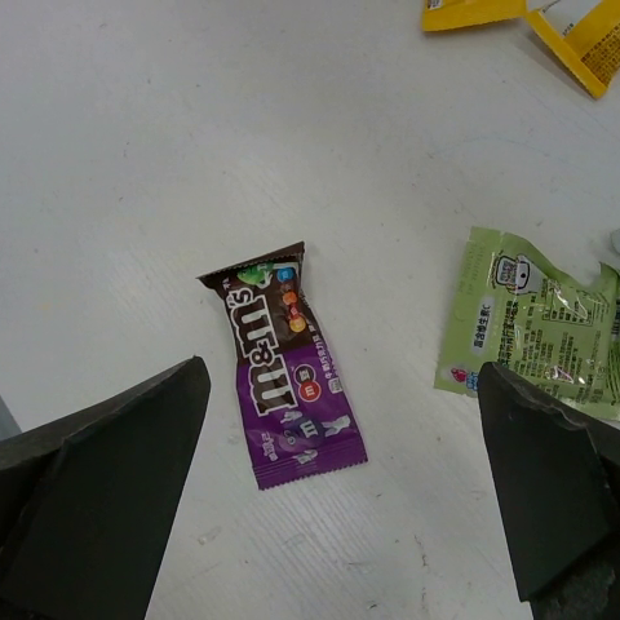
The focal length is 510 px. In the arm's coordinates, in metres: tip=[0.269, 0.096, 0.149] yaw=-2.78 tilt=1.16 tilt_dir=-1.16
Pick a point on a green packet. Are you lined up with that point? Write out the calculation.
Green packet: pixel (522, 315)
Spot straight below the gripper: (379, 413)
Error right in the picture ~ 0.076 m
Error up in the picture ~ 0.048 m
Picture right, in the arm's axes = (cos(yaw), sin(yaw)) = (cos(-2.78), sin(-2.78)) = (-0.935, -0.354)
Picture up, in the arm's axes = (-sin(yaw), cos(yaw)) = (0.354, -0.935)
Move = error right * picture right + error up * picture up = 0.076 * (-0.935, -0.354) + 0.048 * (0.354, -0.935) = (-0.054, -0.072) m
Goal = tip + move = (0.269, 0.096) + (-0.054, -0.072) = (0.215, 0.024) m
Distance to move = sqrt((-0.054)**2 + (-0.072)**2) = 0.090 m
Lined up (within 0.02 m)? 0.090 >= 0.02, so no
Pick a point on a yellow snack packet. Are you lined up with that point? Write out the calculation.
Yellow snack packet: pixel (590, 32)
Spot straight below the gripper: (379, 413)
Error right in the picture ~ 0.126 m
Error up in the picture ~ 0.215 m
Picture right, in the arm's axes = (cos(yaw), sin(yaw)) = (cos(-2.78), sin(-2.78)) = (-0.935, -0.354)
Picture up, in the arm's axes = (-sin(yaw), cos(yaw)) = (0.354, -0.935)
Move = error right * picture right + error up * picture up = 0.126 * (-0.935, -0.354) + 0.215 * (0.354, -0.935) = (-0.042, -0.246) m
Goal = tip + move = (0.269, 0.096) + (-0.042, -0.246) = (0.227, -0.150) m
Distance to move = sqrt((-0.042)**2 + (-0.246)**2) = 0.250 m
Lined up (within 0.02 m)? 0.250 >= 0.02, so no
